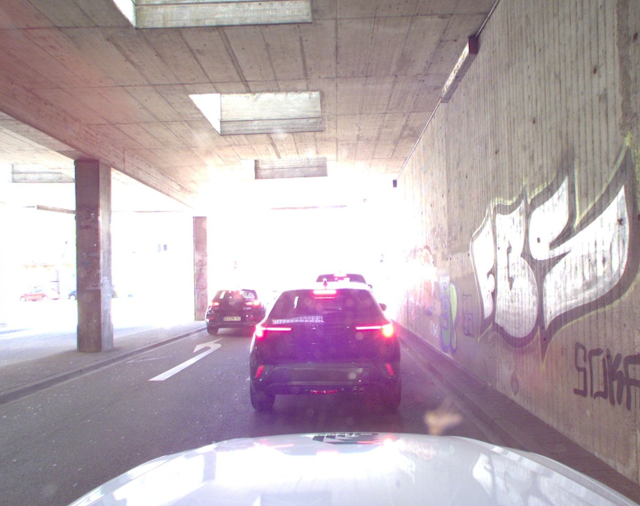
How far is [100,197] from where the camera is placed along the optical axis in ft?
29.3

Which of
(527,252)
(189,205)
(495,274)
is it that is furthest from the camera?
(189,205)

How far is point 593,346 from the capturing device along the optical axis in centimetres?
311

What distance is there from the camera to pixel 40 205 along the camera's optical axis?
17.4 m

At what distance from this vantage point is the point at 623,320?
2766 mm

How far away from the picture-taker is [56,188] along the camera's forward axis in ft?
46.7

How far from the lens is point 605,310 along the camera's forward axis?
295 centimetres

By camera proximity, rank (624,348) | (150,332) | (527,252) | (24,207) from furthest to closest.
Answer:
(24,207) > (150,332) > (527,252) > (624,348)

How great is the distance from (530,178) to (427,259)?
5.07 meters

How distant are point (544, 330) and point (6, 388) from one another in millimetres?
6911

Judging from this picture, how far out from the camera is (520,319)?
14.3ft

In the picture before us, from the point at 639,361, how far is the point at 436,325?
18.6 ft

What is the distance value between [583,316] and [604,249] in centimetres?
60

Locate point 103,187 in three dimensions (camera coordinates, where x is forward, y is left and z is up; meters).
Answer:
(9.08, 4.65, 1.37)

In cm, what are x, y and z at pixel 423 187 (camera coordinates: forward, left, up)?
(952, -247, 151)

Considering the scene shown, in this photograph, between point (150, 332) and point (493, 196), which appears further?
point (150, 332)

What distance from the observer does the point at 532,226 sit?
4.16 meters

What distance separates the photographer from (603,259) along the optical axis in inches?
119

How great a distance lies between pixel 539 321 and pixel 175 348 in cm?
798

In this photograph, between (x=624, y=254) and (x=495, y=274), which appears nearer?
(x=624, y=254)

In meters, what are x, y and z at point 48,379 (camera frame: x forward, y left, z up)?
(6.25, 4.12, -1.92)

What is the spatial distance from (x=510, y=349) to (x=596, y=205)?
7.03 feet
